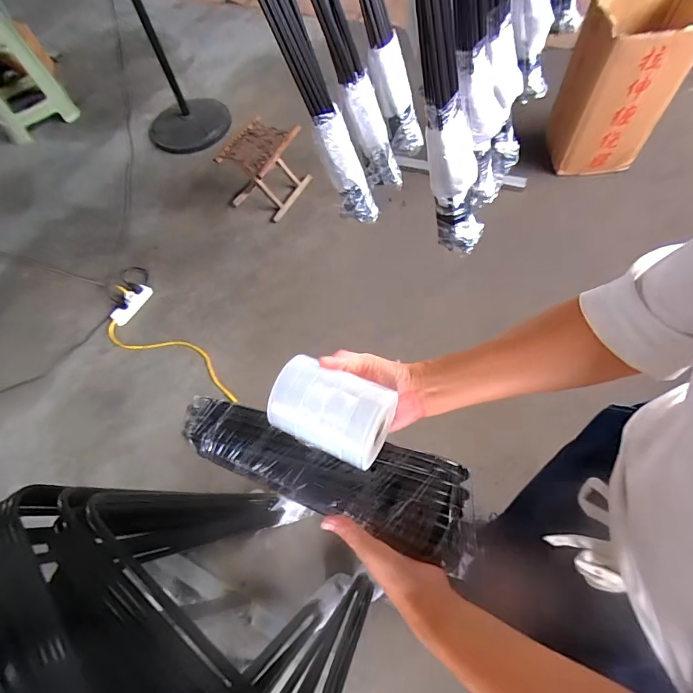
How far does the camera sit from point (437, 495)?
16.33 inches

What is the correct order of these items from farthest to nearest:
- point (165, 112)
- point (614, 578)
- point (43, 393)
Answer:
point (165, 112) → point (43, 393) → point (614, 578)

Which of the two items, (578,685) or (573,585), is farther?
(573,585)

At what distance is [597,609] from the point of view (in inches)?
16.01

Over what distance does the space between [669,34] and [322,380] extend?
1581 millimetres

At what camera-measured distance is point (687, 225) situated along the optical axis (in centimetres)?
180.1

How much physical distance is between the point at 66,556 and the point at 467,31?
4.413 feet

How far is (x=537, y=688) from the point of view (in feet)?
0.894

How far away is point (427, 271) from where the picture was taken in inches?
76.24

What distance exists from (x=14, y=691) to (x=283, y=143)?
1698 mm

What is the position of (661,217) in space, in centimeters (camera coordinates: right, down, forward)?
(136.9, -55.9, 180.3)

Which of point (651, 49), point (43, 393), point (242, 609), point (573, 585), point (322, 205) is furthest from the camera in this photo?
point (322, 205)

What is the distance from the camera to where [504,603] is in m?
0.450

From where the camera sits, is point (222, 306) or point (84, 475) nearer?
point (84, 475)

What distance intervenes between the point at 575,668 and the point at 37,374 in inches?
70.93

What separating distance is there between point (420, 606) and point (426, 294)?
169.2cm

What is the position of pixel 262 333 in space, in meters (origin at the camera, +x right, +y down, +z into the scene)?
(-0.315, -0.049, 1.551)

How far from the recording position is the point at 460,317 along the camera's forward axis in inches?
77.07

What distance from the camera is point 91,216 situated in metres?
1.723

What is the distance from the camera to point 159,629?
15.32 inches

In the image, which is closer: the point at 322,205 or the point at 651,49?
the point at 651,49

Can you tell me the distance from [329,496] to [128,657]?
9.15 inches

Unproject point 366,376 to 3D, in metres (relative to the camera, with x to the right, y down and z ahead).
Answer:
(0.020, 0.029, 0.399)
